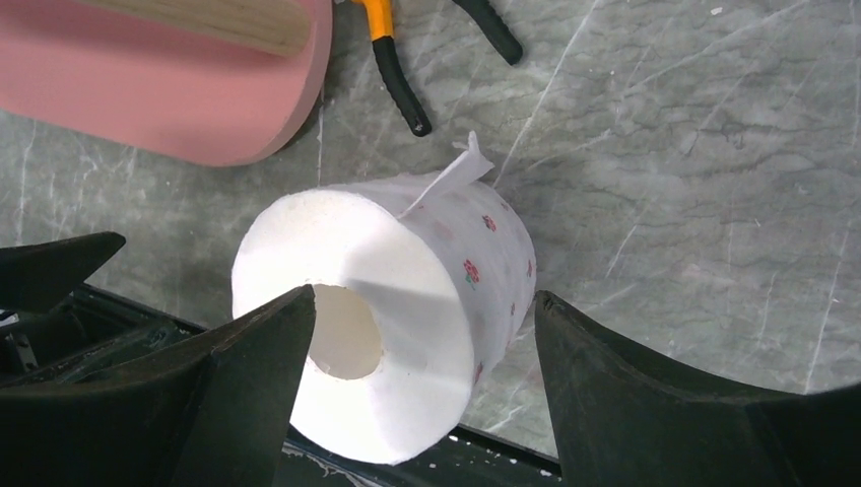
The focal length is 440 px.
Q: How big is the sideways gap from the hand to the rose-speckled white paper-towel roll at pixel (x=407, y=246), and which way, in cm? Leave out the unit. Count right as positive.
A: -0.5
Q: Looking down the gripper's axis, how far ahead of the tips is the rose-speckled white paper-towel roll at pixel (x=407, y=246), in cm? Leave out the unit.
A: 1.4
